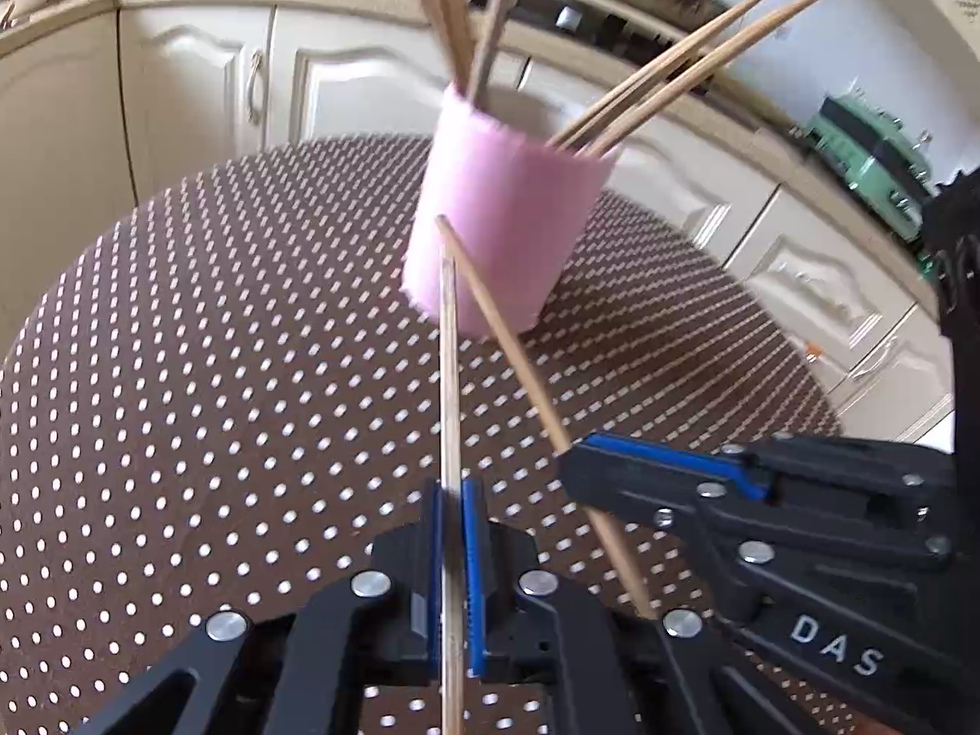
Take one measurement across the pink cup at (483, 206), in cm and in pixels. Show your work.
Real size: about 8.1 cm
Edge pixels: (421, 191), (583, 231)
Apparent size = sqrt((583 - 421)^2 + (231 - 191)^2) = 167 px
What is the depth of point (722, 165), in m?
0.539
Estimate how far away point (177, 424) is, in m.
0.171
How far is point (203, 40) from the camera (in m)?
0.577
